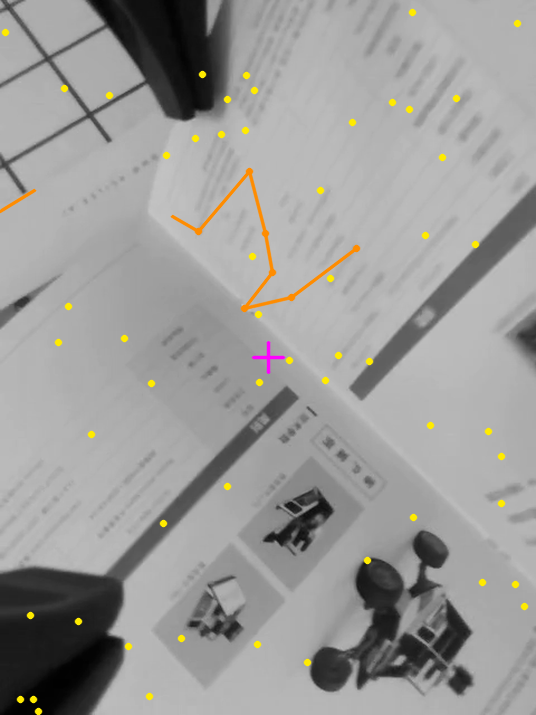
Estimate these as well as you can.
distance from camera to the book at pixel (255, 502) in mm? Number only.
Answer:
282
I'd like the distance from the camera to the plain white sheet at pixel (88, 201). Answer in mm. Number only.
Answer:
323
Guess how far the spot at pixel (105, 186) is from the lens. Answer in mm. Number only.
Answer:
327
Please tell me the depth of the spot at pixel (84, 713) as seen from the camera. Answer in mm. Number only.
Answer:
102
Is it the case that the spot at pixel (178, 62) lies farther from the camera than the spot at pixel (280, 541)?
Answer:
no
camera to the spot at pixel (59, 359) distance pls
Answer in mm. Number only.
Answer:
296
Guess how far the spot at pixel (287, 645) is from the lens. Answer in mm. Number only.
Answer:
270
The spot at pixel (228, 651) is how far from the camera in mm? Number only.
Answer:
268
